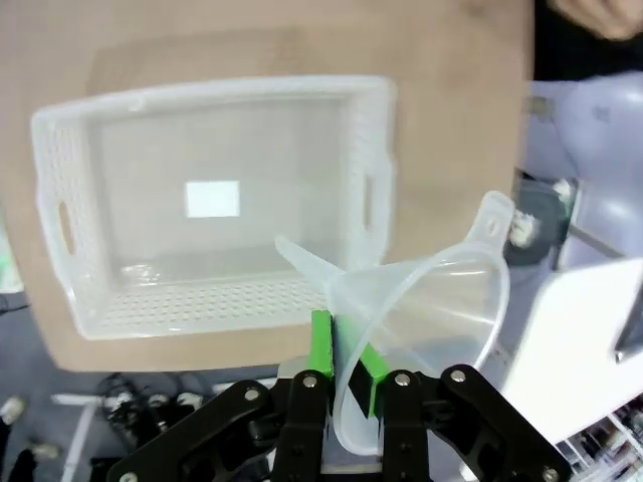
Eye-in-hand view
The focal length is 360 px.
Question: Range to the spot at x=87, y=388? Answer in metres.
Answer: 1.393 metres.

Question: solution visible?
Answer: No.

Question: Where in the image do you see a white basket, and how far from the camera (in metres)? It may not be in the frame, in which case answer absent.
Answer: x=202, y=291, 0.363 metres

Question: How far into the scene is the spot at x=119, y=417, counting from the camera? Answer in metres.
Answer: 1.392 metres.

